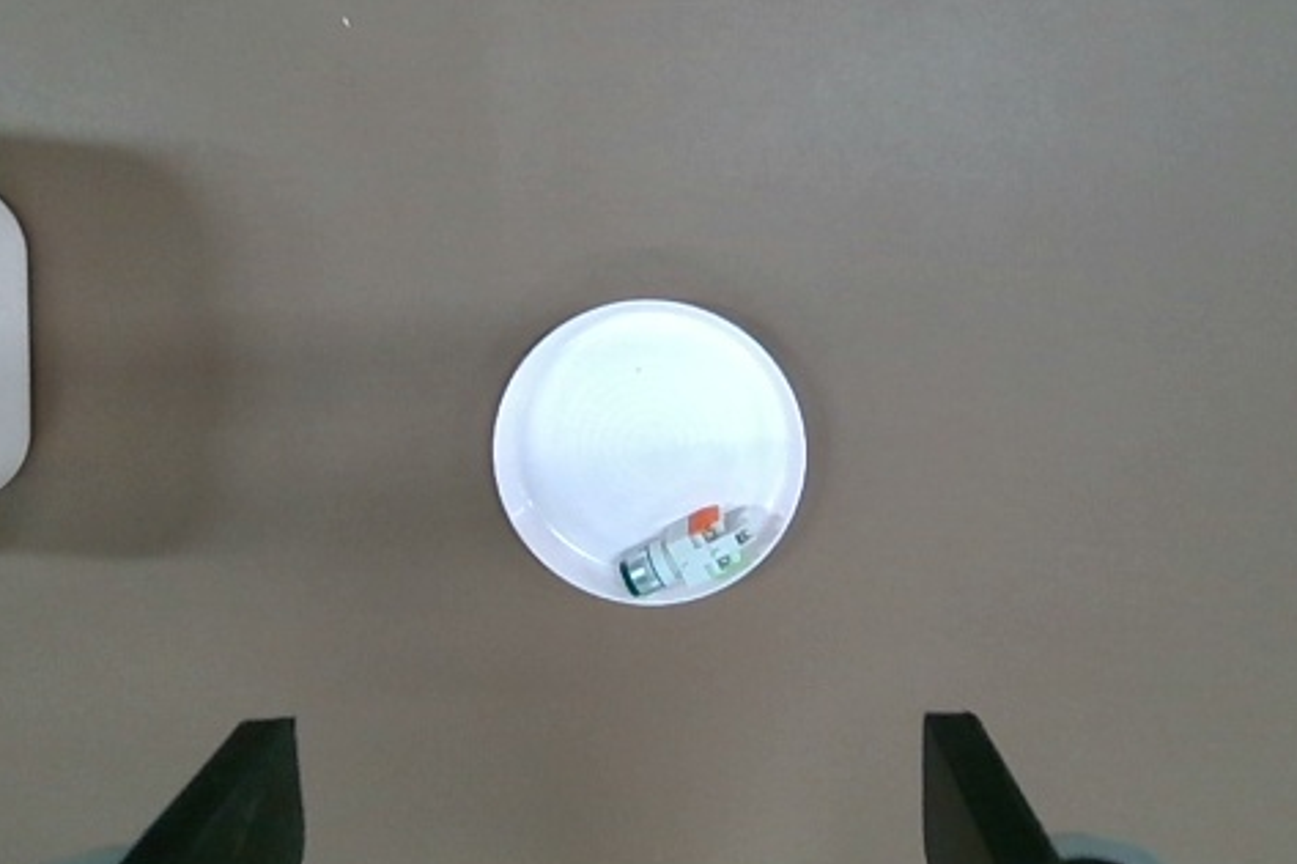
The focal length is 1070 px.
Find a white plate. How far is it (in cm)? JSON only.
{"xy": [648, 412], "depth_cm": 63.7}
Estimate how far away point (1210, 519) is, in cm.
63.7
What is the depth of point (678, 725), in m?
0.669
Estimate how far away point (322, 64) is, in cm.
61.6
